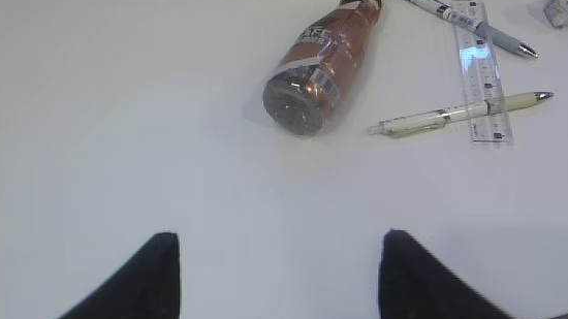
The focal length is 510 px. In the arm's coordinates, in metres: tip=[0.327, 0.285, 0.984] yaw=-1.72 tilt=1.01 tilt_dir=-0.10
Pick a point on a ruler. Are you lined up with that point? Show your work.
Ruler: at (478, 69)
Where the gripper would land if lowered straight down: below the image
Gap right in the image ≈ 0.158 m
Gap up in the image ≈ 0.259 m
Image right, in the arm's axes = (cos(yaw), sin(yaw)) = (cos(-1.72), sin(-1.72)) = (-0.149, -0.989)
Image up, in the arm's axes = (-sin(yaw), cos(yaw)) = (0.989, -0.149)
Move = gap right × image right + gap up × image up = 0.158 × (-0.149, -0.989) + 0.259 × (0.989, -0.149) = (0.233, -0.195) m
New position = tip + move = (0.327, 0.285) + (0.233, -0.195) = (0.560, 0.090) m
Distance to move = √(0.233² + (-0.195)²) = 0.304 m
Lined up (within 0.02 m)? 0.304 ≥ 0.02, so no
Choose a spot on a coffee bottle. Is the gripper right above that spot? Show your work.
Coffee bottle: at (326, 58)
Where the gripper would land if lowered straight down: below the image
Gap right in the image ≈ 0.027 m
Gap up in the image ≈ 0.230 m
Image right, in the arm's axes = (cos(yaw), sin(yaw)) = (cos(-1.72), sin(-1.72)) = (-0.149, -0.989)
Image up, in the arm's axes = (-sin(yaw), cos(yaw)) = (0.989, -0.149)
Move = gap right × image right + gap up × image up = 0.027 × (-0.149, -0.989) + 0.230 × (0.989, -0.149) = (0.223, -0.061) m
New position = tip + move = (0.327, 0.285) + (0.223, -0.061) = (0.550, 0.224) m
Distance to move = √(0.223² + (-0.061)²) = 0.231 m
Lined up (within 0.02 m)? 0.231 ≥ 0.02, so no
